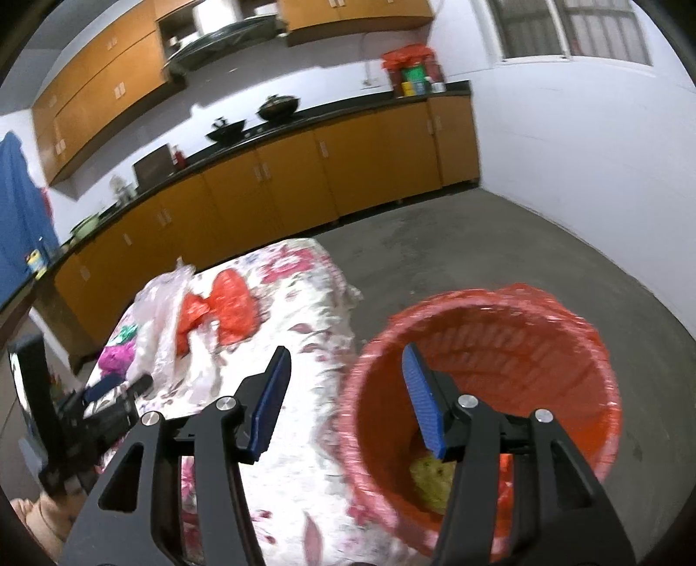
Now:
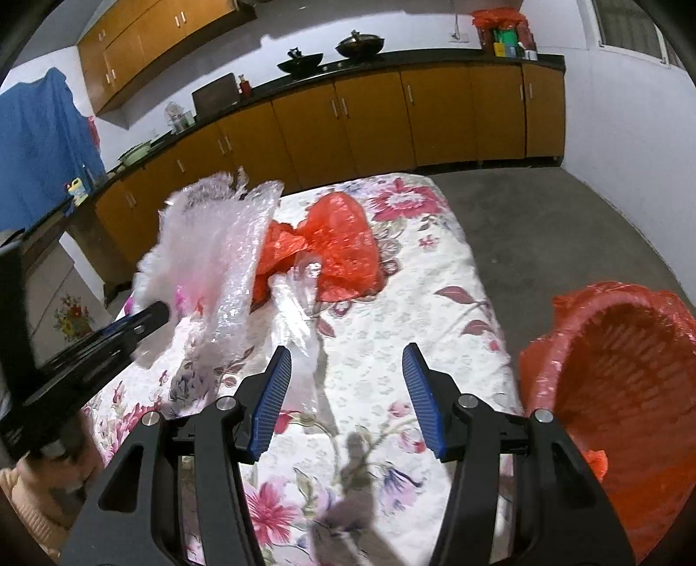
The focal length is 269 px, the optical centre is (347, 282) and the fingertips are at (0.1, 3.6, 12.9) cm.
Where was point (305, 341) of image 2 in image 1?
[207, 371]
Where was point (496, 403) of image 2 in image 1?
[314, 394]
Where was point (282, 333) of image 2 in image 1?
[196, 367]
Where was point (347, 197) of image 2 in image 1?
[232, 272]
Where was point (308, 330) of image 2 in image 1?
[210, 364]
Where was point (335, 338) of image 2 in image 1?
[227, 366]
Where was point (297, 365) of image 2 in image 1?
[203, 384]
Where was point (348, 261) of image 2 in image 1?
[233, 316]
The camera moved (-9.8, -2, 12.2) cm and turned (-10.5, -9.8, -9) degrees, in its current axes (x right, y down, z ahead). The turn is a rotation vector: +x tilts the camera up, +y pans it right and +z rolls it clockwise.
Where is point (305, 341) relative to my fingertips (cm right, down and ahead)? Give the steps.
Same point in image 1: (207, 371)
Lens distortion: too large to triangulate
Depth ~ 19.9 cm
Right of the camera ~ -3.2 cm
Down from the camera ~ 4.5 cm
From the fingertips = (right, down, depth) - fingertips = (-3.2, 4.5, 19.9) - (0.1, 3.6, 12.9) = (-3.3, 0.9, 7.0) cm
Between the fingers? no
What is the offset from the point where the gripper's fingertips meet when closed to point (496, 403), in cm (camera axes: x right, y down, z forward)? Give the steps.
Same point in image 1: (314, 394)
Lens distortion: too large to triangulate
Depth ~ 14.3 cm
Right of the camera ~ 9.7 cm
Down from the camera ~ 7.9 cm
From the fingertips = (right, down, depth) - fingertips = (9.7, 7.9, 14.3) - (0.1, 3.6, 12.9) = (9.6, 4.3, 1.4) cm
Between the fingers? no
